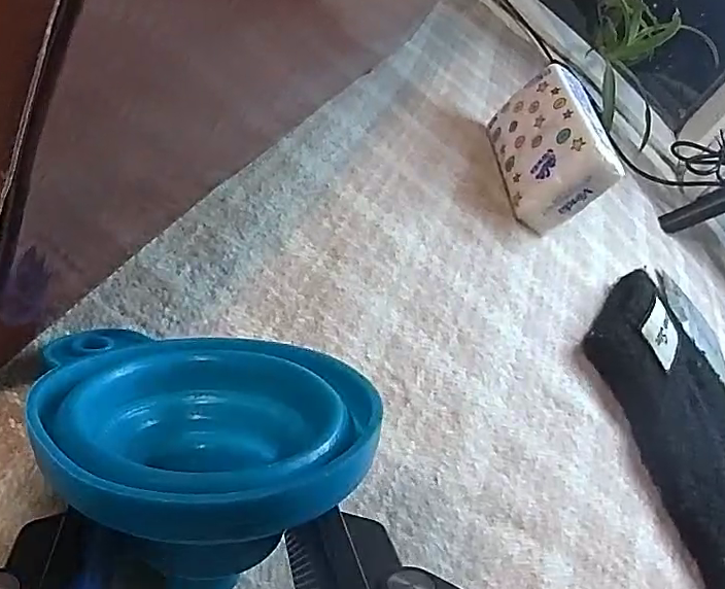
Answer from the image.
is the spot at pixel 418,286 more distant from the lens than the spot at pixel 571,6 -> no
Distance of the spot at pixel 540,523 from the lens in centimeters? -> Maybe 19.0 centimetres.
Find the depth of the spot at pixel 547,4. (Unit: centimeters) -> It's about 53.0 centimetres away.
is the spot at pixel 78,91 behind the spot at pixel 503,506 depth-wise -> no
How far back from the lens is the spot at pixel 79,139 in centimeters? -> Roughly 7.7 centimetres from the viewpoint.
